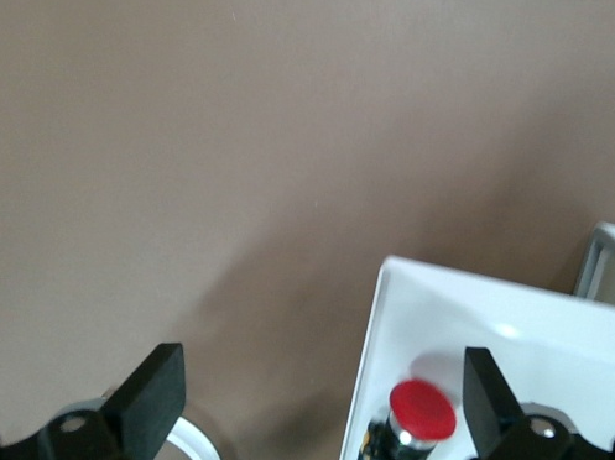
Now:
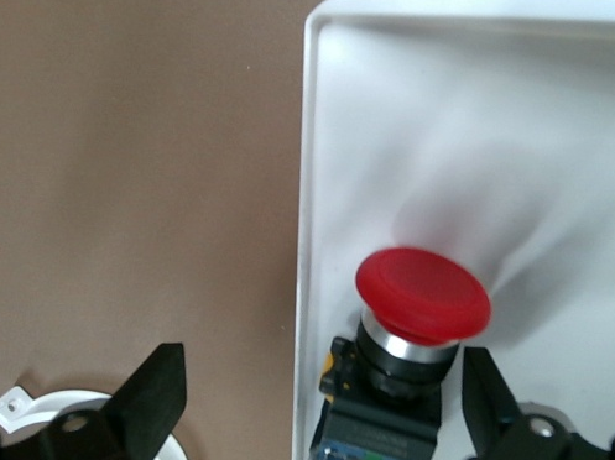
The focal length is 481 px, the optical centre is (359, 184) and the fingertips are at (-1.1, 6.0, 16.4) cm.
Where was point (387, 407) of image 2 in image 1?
out of view
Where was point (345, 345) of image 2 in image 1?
[376, 427]
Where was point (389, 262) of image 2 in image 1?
[407, 389]
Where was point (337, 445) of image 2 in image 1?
out of view
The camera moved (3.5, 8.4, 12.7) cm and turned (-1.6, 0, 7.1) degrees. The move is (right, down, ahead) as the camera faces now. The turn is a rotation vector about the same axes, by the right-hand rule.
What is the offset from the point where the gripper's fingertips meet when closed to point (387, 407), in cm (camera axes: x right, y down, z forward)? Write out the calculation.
Match in image 1: out of view, so can't triangulate
Depth ≈ 14.5 cm
Right of the camera = (x - centre x) * depth / focal length = (387 - 359) * 14.5 / 481 = 0.8 cm
Down from the camera = (y - centre y) * depth / focal length = (407 - 184) * 14.5 / 481 = 6.7 cm
Offset = (right, down, depth) - fingertips = (0.8, 6.7, 14.5) - (-1.1, 6.0, 16.4) = (1.9, 0.7, -1.9) cm
Between the fingers? yes
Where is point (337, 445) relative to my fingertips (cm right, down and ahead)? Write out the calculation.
Match in image 1: out of view, so can't triangulate
Depth ≈ 14.5 cm
Right of the camera = (x - centre x) * depth / focal length = (337 - 359) * 14.5 / 481 = -0.7 cm
Down from the camera = (y - centre y) * depth / focal length = (445 - 184) * 14.5 / 481 = 7.9 cm
Offset = (right, down, depth) - fingertips = (-0.7, 7.9, 14.5) - (-1.1, 6.0, 16.4) = (0.4, 1.9, -1.9) cm
Between the fingers? maybe
